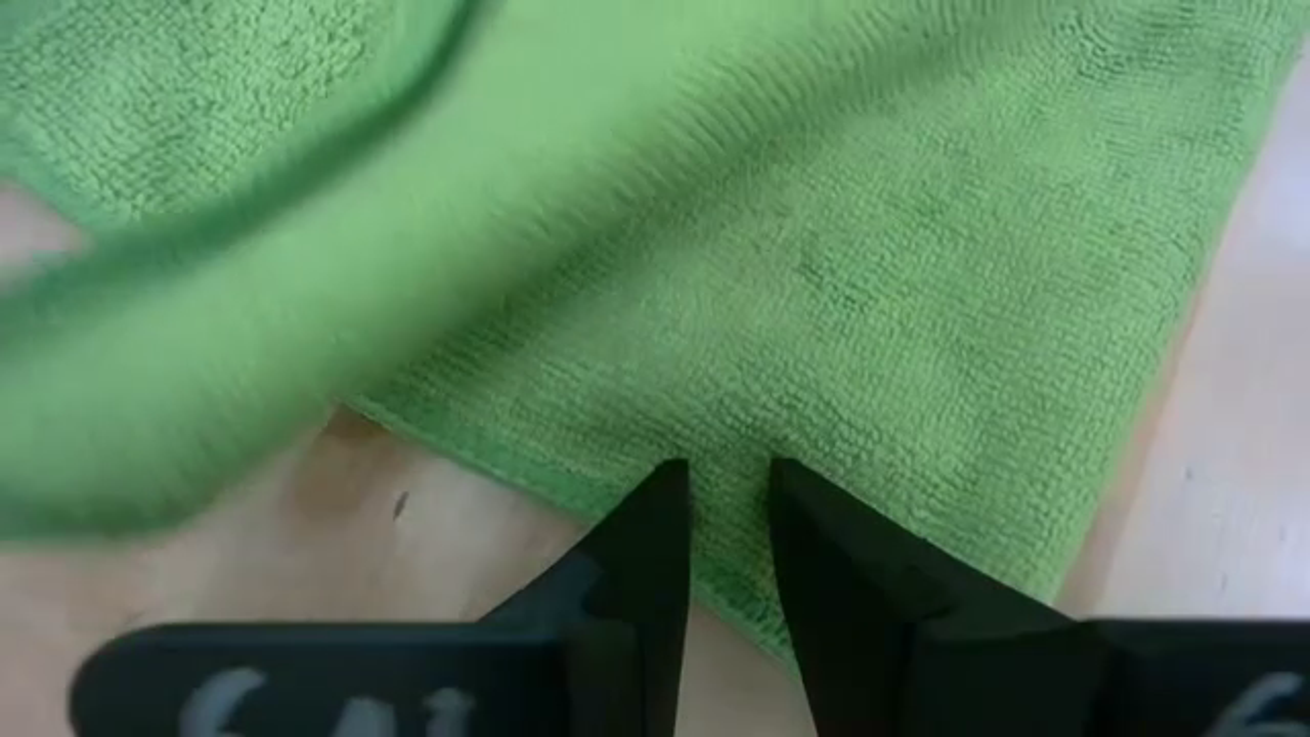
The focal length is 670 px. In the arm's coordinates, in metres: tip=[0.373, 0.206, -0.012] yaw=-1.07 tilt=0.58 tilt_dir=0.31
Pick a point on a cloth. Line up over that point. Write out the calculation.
Cloth: at (727, 502)
Going straight down, the gripper lands at: (721, 491)
Offset right in the picture ≈ -0.001 m
Offset up in the picture ≈ -0.003 m
Picture right, in the arm's axes = (cos(yaw), sin(yaw)) = (cos(-1.07), sin(-1.07)) = (0.480, -0.877)
Picture up, in the arm's axes = (-sin(yaw), cos(yaw)) = (0.877, 0.480)
Move = offset right · picture right + offset up · picture up = -0.001 · (0.480, -0.877) + (-0.003) · (0.877, 0.480) = (-0.003, -0.001) m
Target = tip + move = (0.373, 0.206) + (-0.003, -0.001) = (0.370, 0.205) m
Length of the move = √((-0.003)² + (-0.001)²) = 0.003 m
Already lined up (within 0.02 m)? 0.003 < 0.02, so yes
